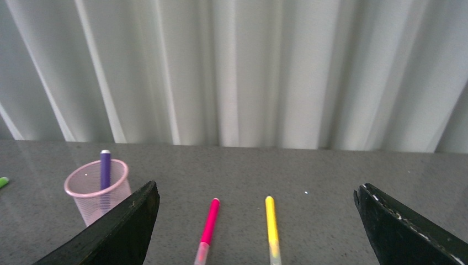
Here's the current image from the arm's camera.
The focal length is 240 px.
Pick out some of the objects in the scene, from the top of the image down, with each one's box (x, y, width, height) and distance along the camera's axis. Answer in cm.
1. purple marker: [100, 150, 11, 40], 37.3 cm
2. pink mesh cup: [64, 159, 67, 67], 37.6 cm
3. yellow marker: [265, 195, 16, 70], 38.5 cm
4. pink marker: [194, 198, 26, 67], 36.9 cm

